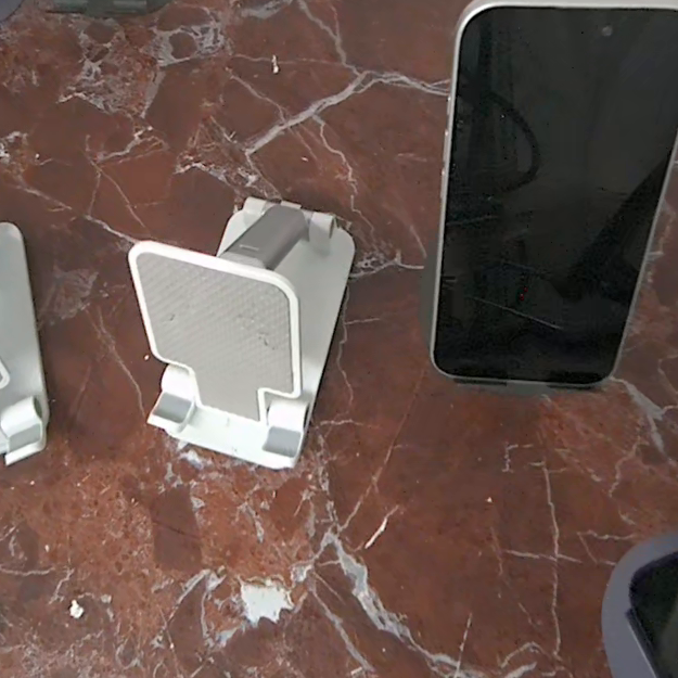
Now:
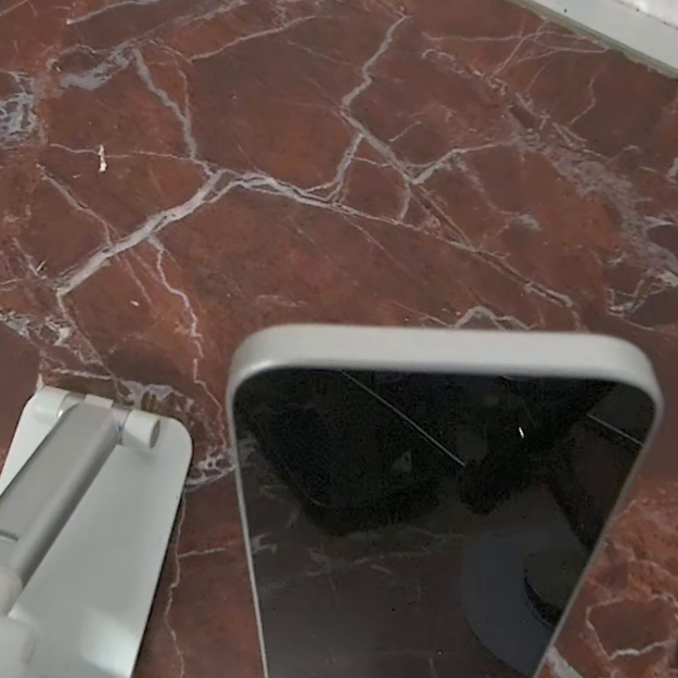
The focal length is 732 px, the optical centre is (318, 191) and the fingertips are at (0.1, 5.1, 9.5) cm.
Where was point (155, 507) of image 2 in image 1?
[329, 286]
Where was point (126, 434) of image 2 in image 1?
[312, 226]
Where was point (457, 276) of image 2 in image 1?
[546, 140]
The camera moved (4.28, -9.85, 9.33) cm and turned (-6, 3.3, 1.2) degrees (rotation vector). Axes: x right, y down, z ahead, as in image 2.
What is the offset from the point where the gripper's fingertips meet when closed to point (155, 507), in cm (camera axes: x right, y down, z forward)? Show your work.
Same point in image 1: (329, 286)
Lens distortion: small
With the camera's turn undone = (329, 286) rotated by (6, -3.3, -1.2) degrees = (288, 209)
Parallax in y = 209 − 507 = -298 px
Pixels from centre = 209 − 191 = 18 px
Depth = (focal length × move down − pixels from centre × move ahead) / parallax = (732 × (-9.85) − 18 × 9.33) / (-298) = (-7210.2 − 167.94) / (-298) = -7378.14 / (-298) = 24.8 cm
Right of the camera ≈ -5.5 cm
Down from the camera ≈ 10.0 cm
Offset = (right, down, depth) − fingertips = (-5.5, 10.0, 24.8) − (0.1, 5.1, 9.5) = (-5.6, 4.9, 15.3) cm
Between the fingers? no
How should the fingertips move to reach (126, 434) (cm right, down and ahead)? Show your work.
Same point in image 1: (312, 226)
Lens distortion: small
With the camera's turn undone = (312, 226) rotated by (6, -3.3, -1.2) degrees = (270, 150)
Parallax in y = 150 − 434 = -284 px
Pixels from centre = 150 − 191 = -41 px
Depth = (focal length × move down − pixels from centre × move ahead) / parallax = (732 × (-9.85) − (-41) × 9.33) / (-284) = (-7210.2 − (-382.53)) / (-284) = -6827.67 / (-284) = 24.0 cm
Right of the camera ≈ -6.3 cm
Down from the camera ≈ 7.4 cm
Offset = (right, down, depth) − fingertips = (-6.3, 7.4, 24.0) − (0.1, 5.1, 9.5) = (-6.4, 2.3, 14.5) cm
Between the fingers? no
